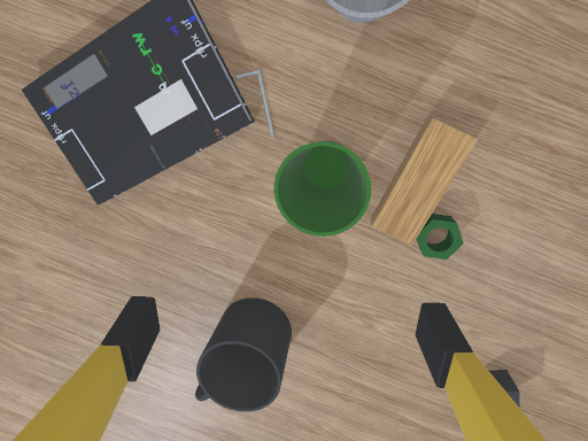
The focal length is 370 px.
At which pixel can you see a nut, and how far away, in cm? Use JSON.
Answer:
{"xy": [443, 246], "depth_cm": 36.7}

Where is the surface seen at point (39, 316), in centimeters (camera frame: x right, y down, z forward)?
(-32.4, 12.2, 47.4)

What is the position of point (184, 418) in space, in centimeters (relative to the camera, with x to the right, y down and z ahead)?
(-14.7, 26.6, 50.0)

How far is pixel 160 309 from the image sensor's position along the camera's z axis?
1.469 ft

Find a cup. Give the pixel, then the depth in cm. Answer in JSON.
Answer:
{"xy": [322, 188], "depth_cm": 37.0}

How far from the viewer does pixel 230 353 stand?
0.44 m

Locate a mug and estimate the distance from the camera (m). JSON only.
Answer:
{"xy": [240, 364], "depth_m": 0.436}

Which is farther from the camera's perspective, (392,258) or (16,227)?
(16,227)

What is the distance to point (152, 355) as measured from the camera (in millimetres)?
472

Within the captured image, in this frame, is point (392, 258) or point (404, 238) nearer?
point (404, 238)

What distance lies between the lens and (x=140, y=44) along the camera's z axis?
334mm

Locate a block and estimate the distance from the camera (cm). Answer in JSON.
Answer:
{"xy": [422, 179], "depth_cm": 33.7}

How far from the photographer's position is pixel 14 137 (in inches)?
15.70

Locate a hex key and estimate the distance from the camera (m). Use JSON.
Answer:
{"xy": [263, 95], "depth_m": 0.350}

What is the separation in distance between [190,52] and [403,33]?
0.19 metres

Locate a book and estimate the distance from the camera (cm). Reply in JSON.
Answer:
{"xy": [139, 98], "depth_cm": 34.9}

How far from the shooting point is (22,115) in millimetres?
390

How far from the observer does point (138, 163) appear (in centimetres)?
37.1

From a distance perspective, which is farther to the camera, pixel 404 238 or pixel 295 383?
pixel 295 383

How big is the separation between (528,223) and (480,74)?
0.15 meters

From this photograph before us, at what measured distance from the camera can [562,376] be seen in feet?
1.34

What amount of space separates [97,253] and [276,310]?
0.22m

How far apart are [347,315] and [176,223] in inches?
8.47
